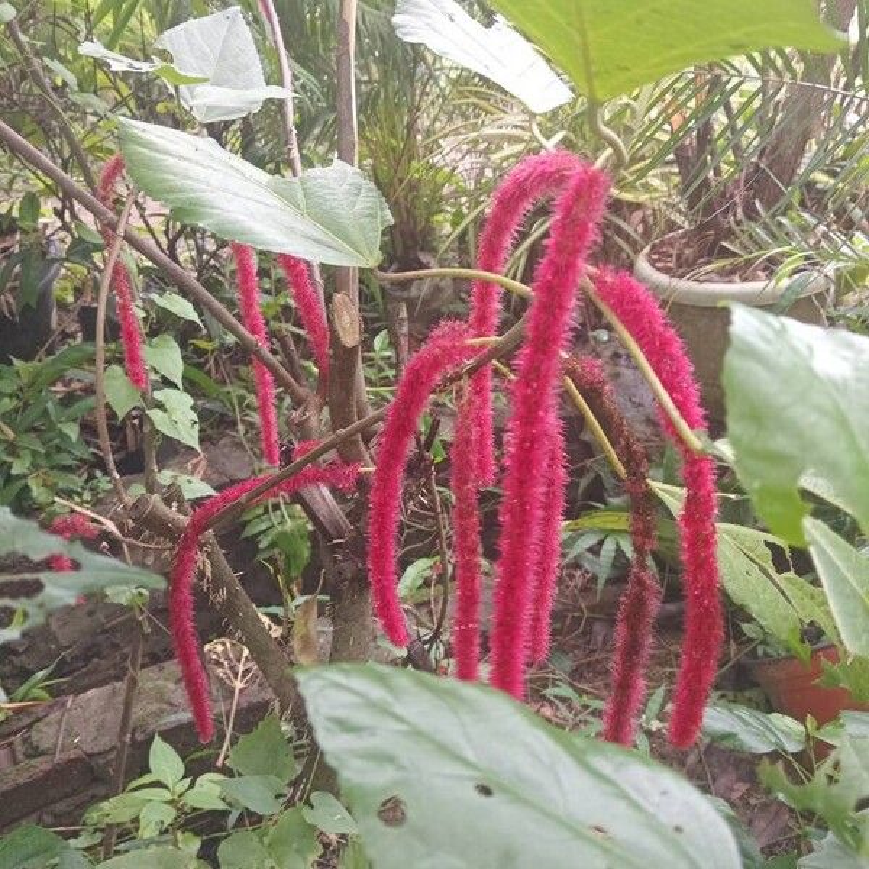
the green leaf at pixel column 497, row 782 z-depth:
0.609 m.
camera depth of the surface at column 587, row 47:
0.658 m.
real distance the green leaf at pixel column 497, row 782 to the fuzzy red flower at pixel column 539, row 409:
0.173 m.
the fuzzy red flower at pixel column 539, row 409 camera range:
0.665 m.
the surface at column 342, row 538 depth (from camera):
0.890 m.
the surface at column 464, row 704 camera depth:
0.623 m.
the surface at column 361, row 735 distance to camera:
0.608 m.
